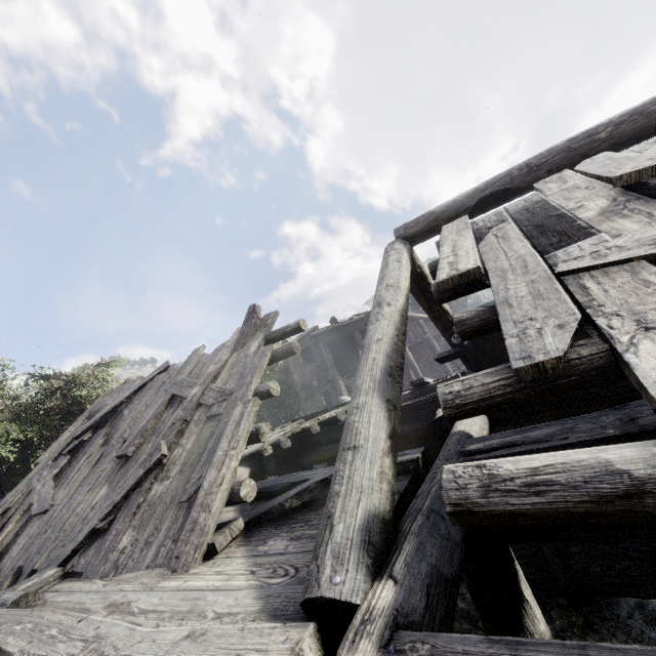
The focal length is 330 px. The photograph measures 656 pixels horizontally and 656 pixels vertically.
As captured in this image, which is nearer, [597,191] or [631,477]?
[631,477]

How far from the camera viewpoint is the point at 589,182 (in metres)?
3.25

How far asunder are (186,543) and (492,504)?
3162 millimetres

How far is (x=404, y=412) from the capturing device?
7543mm

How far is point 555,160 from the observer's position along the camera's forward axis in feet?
14.5

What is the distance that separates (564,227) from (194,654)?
12.7 feet

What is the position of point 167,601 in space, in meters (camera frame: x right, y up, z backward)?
(-1.25, -2.13, -2.56)

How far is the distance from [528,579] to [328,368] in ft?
41.8

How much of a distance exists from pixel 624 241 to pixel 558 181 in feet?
7.38

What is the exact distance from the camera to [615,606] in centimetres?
780

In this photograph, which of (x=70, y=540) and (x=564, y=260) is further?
(x=70, y=540)

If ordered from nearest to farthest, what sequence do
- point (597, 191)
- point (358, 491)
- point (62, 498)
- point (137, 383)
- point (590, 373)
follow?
point (590, 373)
point (358, 491)
point (597, 191)
point (62, 498)
point (137, 383)

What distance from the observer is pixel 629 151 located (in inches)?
137

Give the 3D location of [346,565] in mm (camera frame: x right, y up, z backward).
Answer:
(97, -1211, -1674)

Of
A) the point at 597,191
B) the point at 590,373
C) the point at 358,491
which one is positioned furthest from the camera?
the point at 597,191

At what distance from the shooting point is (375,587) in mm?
1582

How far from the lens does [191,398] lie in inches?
220

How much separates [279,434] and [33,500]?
4.84 meters

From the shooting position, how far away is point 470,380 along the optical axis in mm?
1840

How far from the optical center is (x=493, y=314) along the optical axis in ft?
7.77

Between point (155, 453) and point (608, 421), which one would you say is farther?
point (155, 453)

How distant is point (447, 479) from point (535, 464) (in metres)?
0.34

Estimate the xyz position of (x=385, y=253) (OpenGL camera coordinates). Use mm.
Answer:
(957, 1228, -5422)
